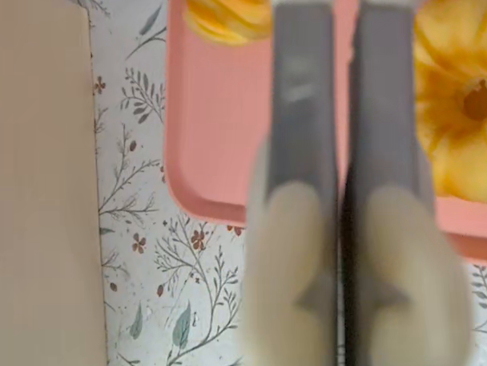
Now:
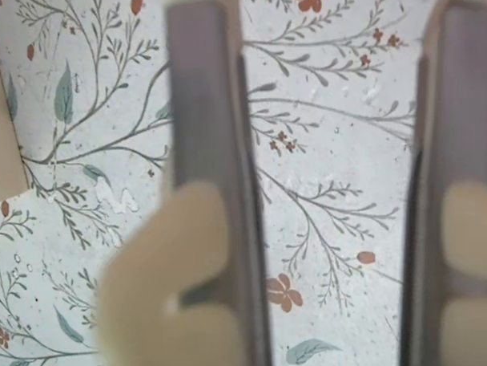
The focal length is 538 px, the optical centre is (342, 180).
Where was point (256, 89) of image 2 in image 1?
hidden
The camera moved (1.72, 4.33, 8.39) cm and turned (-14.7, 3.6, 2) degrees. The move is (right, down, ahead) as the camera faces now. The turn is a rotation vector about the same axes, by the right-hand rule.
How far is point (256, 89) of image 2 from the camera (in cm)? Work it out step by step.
Match in image 1: hidden, so can't triangulate
Depth by eye ≈ 22.5 cm
